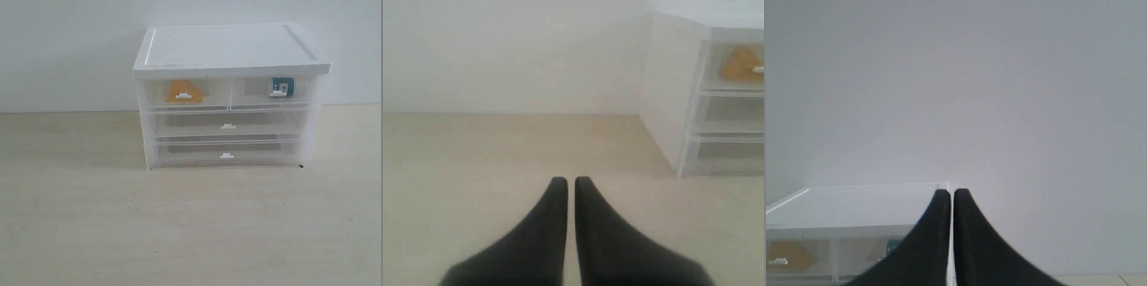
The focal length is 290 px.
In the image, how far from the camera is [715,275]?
1.053 ft

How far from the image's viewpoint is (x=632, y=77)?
26.41 inches

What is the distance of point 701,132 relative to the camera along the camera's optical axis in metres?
0.460

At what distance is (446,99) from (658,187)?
0.494 metres

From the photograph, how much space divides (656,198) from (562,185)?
36.3 centimetres

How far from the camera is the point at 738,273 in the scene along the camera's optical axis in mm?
323

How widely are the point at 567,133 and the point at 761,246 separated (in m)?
0.373

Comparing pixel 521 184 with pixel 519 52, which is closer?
pixel 521 184

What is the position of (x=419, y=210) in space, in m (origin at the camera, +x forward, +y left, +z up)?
(0.394, 0.203, -0.108)

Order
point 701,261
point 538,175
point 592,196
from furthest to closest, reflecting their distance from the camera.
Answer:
1. point 538,175
2. point 701,261
3. point 592,196

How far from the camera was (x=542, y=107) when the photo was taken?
0.691 meters

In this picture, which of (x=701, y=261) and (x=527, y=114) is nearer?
(x=701, y=261)

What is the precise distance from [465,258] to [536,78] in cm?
41.9

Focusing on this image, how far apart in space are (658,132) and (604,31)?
0.238 metres

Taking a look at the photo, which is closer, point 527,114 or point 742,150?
point 742,150

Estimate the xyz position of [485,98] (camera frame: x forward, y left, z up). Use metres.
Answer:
(0.672, 0.198, 0.071)

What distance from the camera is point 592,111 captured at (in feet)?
2.306

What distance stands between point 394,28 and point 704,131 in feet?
1.998

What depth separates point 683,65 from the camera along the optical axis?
46.2cm

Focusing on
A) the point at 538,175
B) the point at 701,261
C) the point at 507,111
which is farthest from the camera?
the point at 507,111

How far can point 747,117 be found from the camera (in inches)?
17.95

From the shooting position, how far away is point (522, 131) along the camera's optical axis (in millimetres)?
617

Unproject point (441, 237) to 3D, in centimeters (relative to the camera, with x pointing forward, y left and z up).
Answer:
(35.6, 15.7, -12.9)
